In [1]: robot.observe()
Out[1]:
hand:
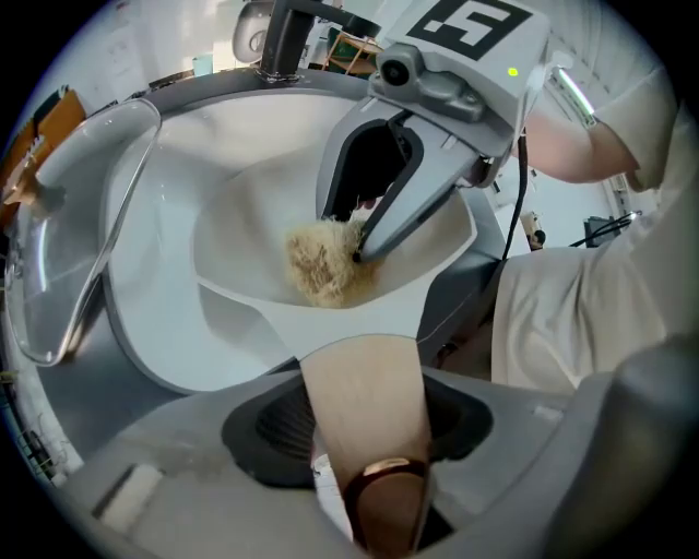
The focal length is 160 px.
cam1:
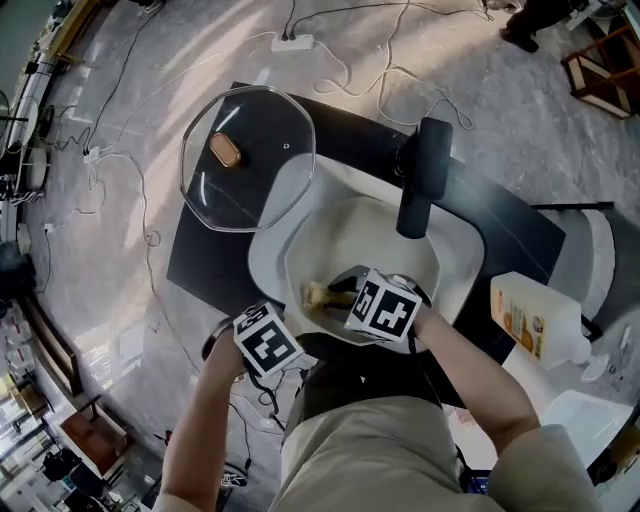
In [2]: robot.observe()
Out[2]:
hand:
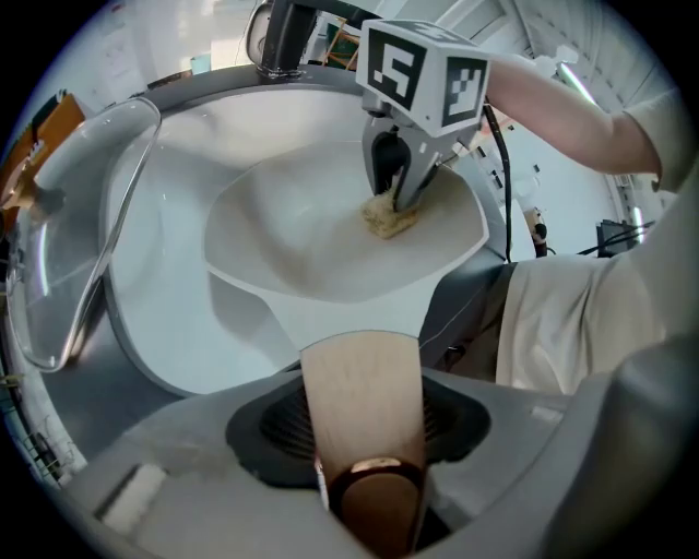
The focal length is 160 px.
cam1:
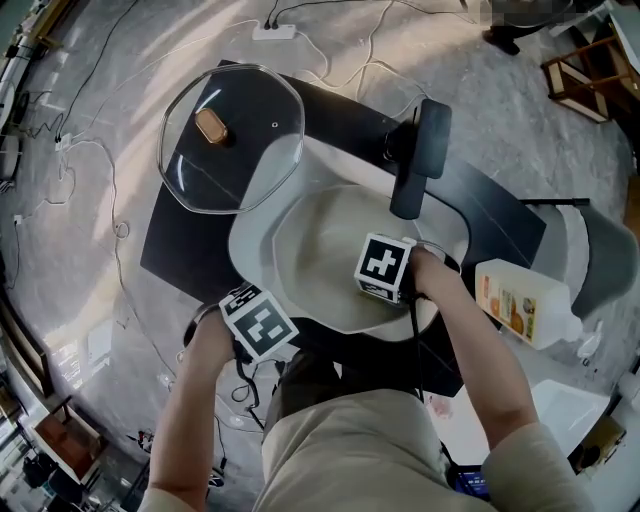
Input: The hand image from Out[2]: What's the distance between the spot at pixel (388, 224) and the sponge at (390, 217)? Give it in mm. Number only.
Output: 9
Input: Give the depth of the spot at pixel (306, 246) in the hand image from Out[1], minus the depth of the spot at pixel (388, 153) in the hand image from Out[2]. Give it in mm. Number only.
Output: -63
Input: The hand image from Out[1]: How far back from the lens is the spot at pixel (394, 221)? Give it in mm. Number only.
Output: 109
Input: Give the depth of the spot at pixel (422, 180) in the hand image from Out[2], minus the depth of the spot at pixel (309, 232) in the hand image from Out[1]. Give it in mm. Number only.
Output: 40
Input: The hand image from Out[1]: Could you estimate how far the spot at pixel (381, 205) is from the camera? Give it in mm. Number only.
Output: 109
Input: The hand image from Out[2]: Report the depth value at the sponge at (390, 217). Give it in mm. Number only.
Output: 198
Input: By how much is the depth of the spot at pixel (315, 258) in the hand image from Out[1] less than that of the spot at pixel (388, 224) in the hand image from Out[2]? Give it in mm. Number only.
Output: 92
